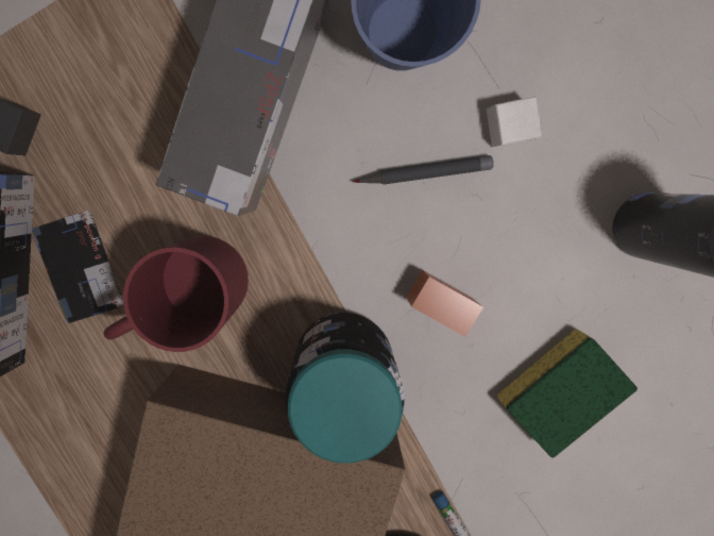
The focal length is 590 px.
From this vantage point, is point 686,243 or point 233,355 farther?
point 233,355

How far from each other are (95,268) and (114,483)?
195 mm

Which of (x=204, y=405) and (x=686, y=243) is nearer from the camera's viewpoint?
(x=686, y=243)

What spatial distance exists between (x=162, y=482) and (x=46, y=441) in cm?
15.8

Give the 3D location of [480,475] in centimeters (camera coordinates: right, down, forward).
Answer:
(10.8, 18.2, 52.3)

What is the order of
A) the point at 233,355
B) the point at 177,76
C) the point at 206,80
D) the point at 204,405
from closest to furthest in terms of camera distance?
1. the point at 206,80
2. the point at 204,405
3. the point at 177,76
4. the point at 233,355

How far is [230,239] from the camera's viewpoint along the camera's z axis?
48.6cm

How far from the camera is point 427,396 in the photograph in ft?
1.68

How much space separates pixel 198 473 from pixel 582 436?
0.32m

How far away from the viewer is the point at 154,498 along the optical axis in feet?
1.40

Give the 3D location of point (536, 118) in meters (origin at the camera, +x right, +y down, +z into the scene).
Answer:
(0.133, -0.112, 0.450)

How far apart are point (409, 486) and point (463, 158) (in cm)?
28.6

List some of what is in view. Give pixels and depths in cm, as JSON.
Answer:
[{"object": "block", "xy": [513, 121], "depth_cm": 45.0}, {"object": "jar", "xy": [344, 389], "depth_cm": 38.6}, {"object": "card", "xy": [78, 266], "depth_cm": 48.5}, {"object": "mug", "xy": [183, 294], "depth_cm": 48.8}]

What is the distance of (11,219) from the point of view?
17.55 inches

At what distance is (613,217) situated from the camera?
494 mm

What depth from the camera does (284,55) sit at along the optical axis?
382 millimetres

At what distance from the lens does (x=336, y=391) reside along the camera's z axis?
38.6 cm

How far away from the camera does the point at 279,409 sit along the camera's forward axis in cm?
46.7
